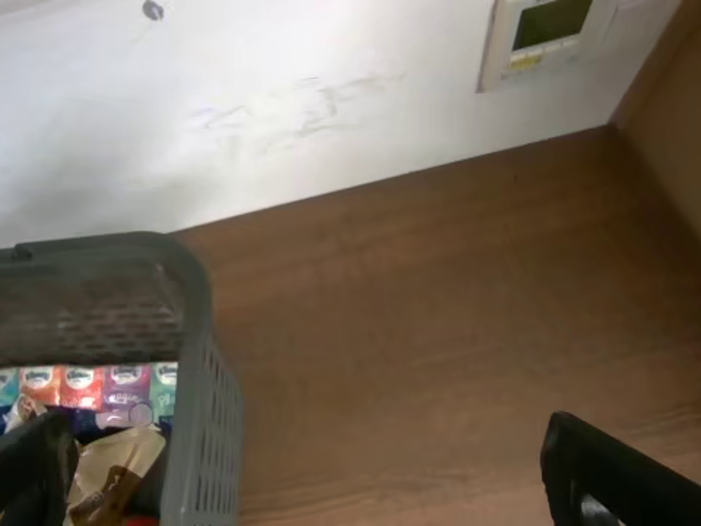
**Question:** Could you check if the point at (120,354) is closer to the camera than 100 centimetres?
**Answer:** Yep.

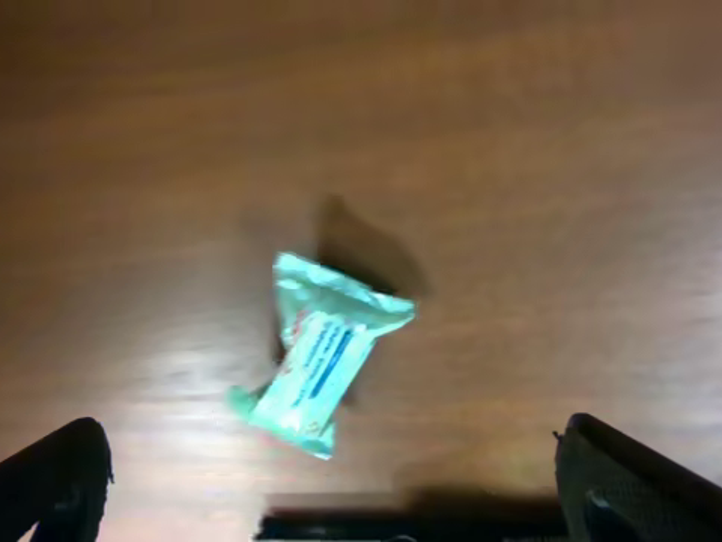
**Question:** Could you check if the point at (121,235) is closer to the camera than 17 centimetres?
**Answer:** Nope.

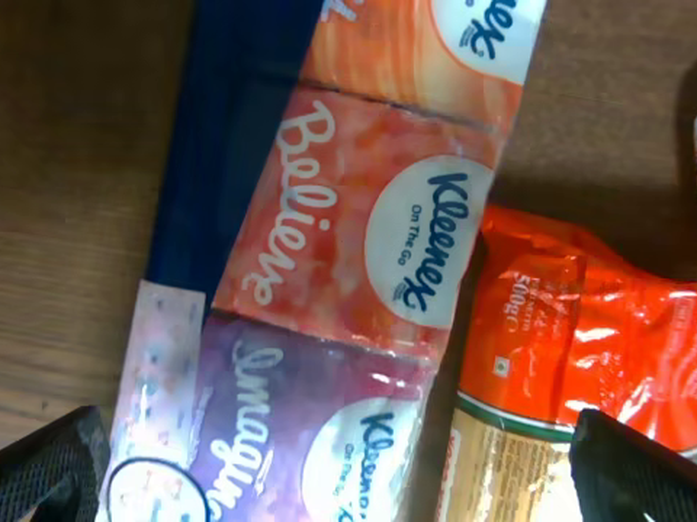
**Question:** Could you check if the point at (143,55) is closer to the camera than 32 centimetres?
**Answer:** Yep.

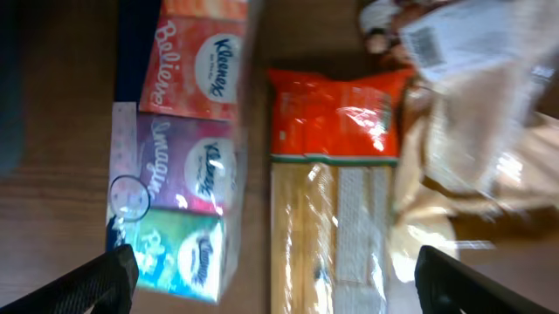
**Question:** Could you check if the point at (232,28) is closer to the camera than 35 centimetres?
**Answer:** Yep.

